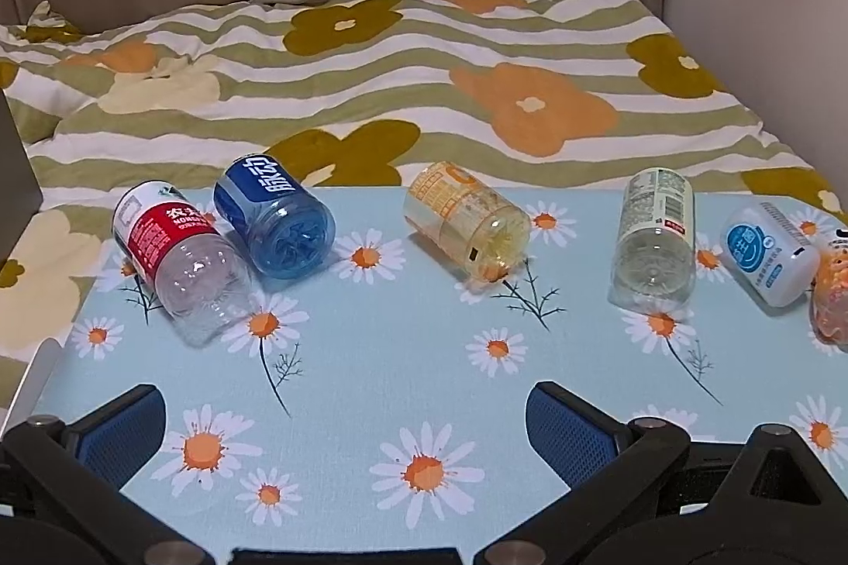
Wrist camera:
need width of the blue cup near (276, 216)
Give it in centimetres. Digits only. 6.0
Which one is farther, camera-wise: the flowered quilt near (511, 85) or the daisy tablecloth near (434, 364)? flowered quilt
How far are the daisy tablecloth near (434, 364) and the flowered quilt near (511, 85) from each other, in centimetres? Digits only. 74.2
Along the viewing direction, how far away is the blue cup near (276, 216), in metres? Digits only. 0.398
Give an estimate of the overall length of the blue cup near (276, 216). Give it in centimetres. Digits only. 10.3
